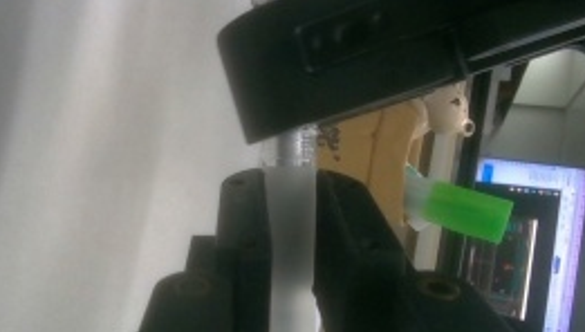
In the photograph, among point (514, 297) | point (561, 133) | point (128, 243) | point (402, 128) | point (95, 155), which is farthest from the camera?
point (561, 133)

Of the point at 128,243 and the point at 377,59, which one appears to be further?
the point at 128,243

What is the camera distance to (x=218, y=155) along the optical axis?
22.2 cm

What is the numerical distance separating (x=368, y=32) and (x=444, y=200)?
211mm

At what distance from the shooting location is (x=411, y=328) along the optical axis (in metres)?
0.064

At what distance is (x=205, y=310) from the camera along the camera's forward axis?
2.42 inches

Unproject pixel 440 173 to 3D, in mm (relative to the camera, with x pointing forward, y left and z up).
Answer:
(1605, -466, -26)

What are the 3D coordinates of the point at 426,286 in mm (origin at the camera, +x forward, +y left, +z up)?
(71, -19, -17)

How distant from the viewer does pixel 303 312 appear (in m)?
0.087

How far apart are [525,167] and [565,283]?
849 millimetres

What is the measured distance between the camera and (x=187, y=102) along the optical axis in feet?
0.619

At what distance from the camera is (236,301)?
0.071m

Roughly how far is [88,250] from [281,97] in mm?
102

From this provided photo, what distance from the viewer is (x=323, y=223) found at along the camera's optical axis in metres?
0.085

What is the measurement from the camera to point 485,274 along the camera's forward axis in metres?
1.843

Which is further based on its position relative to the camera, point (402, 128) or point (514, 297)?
point (514, 297)

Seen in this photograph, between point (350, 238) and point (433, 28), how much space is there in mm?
32

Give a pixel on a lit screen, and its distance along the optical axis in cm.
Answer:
(532, 245), 179.6 cm
